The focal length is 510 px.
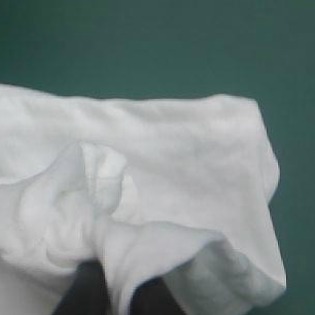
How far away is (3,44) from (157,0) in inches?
3.51

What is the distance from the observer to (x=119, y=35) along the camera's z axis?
0.282 m

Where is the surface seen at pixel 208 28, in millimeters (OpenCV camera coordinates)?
(27, -70, 282)

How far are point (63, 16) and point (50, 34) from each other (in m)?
0.012

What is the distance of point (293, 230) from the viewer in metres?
0.265

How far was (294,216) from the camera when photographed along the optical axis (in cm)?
26.6

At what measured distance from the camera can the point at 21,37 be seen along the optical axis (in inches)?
11.12

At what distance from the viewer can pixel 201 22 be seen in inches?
11.10

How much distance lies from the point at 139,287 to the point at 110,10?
0.212 meters

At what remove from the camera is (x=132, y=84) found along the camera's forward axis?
27.8 centimetres

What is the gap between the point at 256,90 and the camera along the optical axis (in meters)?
0.276

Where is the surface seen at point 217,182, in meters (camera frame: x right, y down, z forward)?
(0.028, 0.012, 0.245)

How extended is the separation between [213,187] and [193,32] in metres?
0.090

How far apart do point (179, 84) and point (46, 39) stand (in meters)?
0.078

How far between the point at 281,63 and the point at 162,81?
6.3 cm

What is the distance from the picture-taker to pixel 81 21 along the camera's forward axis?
28.3 cm

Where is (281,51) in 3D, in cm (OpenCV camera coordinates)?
(6.5, -5.6, 27.9)

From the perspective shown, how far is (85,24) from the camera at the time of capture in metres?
0.283
